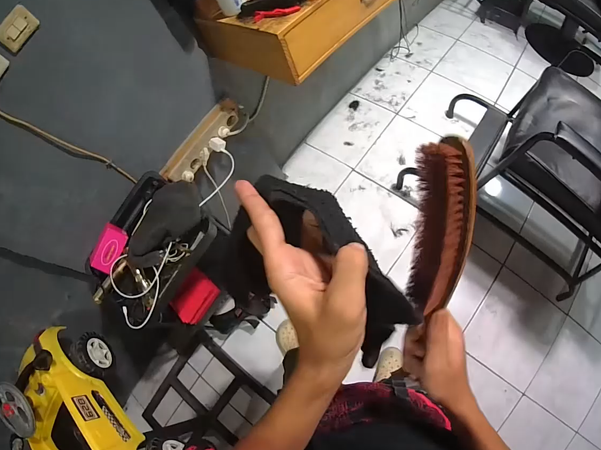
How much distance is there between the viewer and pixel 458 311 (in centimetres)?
112.9

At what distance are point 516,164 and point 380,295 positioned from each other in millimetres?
777

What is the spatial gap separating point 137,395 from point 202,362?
1.511 ft

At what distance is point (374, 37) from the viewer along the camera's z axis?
1498 millimetres

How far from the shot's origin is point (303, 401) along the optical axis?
0.738 feet

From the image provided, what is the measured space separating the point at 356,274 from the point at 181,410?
57.79 inches

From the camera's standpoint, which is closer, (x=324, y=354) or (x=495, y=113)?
(x=324, y=354)

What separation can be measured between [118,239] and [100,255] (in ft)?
0.23

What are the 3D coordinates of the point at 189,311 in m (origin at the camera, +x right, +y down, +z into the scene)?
(-0.386, 0.291, 1.053)

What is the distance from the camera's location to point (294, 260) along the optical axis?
0.22 m

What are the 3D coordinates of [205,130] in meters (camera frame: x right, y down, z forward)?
(-0.288, -0.293, 0.942)

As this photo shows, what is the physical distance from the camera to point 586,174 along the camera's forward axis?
2.042 feet

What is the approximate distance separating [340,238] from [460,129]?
145.1 centimetres

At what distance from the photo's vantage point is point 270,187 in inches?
9.62

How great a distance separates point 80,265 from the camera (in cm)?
85.9

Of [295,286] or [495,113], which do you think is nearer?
[295,286]

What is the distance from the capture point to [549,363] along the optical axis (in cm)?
95.9

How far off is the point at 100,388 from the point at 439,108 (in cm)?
179.0

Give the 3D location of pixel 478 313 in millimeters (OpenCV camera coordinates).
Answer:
(698, 336, 1113)

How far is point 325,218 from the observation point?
0.739 ft
